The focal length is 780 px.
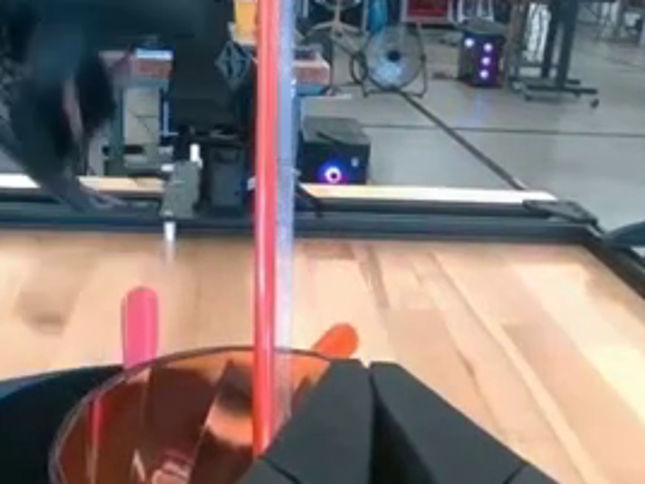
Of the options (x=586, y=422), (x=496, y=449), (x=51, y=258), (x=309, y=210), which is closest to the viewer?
(x=496, y=449)

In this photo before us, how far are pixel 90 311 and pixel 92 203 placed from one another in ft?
0.70

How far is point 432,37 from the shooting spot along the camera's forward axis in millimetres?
4581

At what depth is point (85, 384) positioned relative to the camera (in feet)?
1.27

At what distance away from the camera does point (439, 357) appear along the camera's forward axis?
550 millimetres

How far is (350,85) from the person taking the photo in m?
4.55

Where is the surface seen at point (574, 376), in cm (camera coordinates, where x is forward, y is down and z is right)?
(53.3, 9.2, 17.1)

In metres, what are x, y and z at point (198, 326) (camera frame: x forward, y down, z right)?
(0.570, 0.062, -0.092)

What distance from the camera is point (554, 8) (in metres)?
4.61

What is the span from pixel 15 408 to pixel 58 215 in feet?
1.39

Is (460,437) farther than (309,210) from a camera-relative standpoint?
No

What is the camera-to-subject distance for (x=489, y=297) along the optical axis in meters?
0.65

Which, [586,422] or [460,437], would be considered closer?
[460,437]

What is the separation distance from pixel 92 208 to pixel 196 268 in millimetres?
157

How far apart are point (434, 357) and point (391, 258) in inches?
7.48

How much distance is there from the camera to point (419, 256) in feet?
2.42

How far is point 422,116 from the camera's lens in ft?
14.37

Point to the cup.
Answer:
[172,439]
